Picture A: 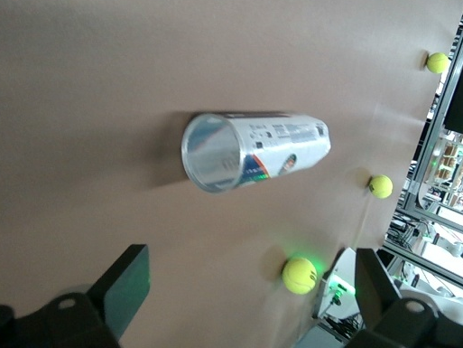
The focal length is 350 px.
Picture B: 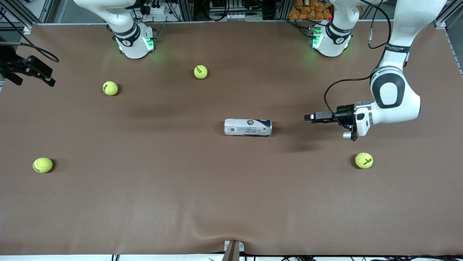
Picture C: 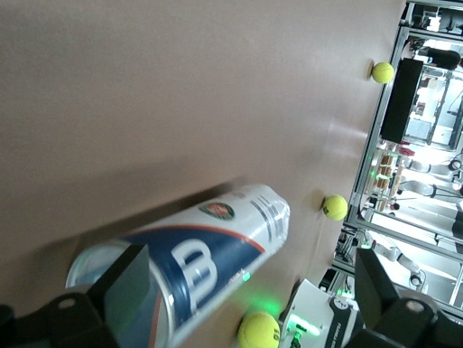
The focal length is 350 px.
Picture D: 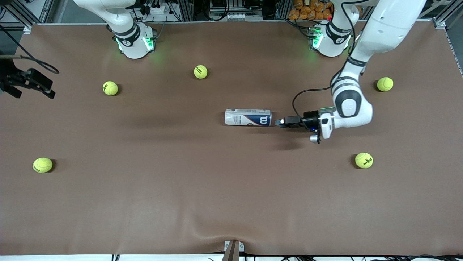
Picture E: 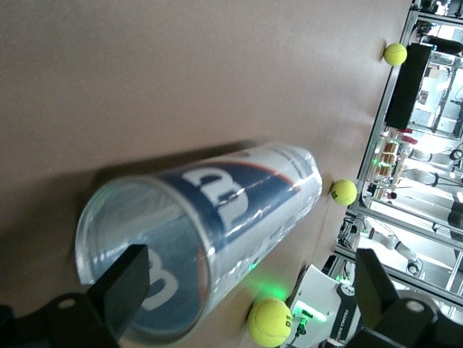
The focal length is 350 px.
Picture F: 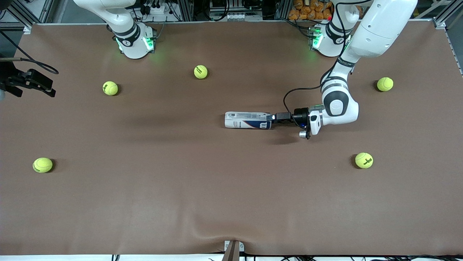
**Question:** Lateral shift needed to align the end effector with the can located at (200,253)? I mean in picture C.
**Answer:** 3.7 centimeters left, more or less.

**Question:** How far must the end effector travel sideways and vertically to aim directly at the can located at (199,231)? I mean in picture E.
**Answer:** I'd say 2.3 centimeters left and 2.0 centimeters up.

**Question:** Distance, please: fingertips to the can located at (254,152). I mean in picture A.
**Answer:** Estimated at 18.8 centimeters.

